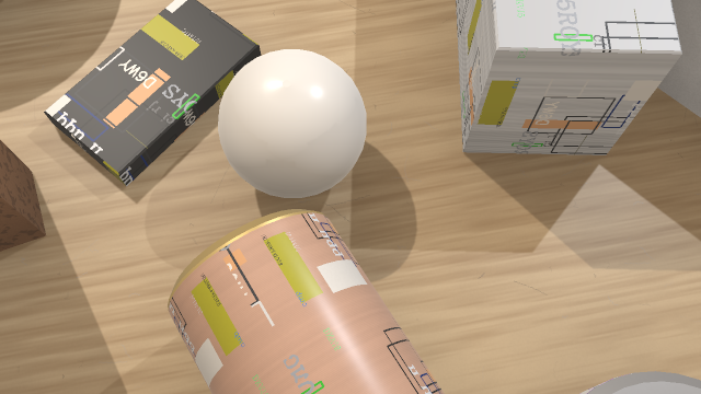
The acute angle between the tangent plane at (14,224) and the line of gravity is 0°.
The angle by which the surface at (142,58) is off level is 0°.
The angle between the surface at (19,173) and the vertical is 0°.
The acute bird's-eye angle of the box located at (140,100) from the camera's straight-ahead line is 40°.
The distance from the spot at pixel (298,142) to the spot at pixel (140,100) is 3.7 in.
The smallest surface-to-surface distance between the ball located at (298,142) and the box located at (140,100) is 0.8 in.
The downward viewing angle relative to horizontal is 66°.
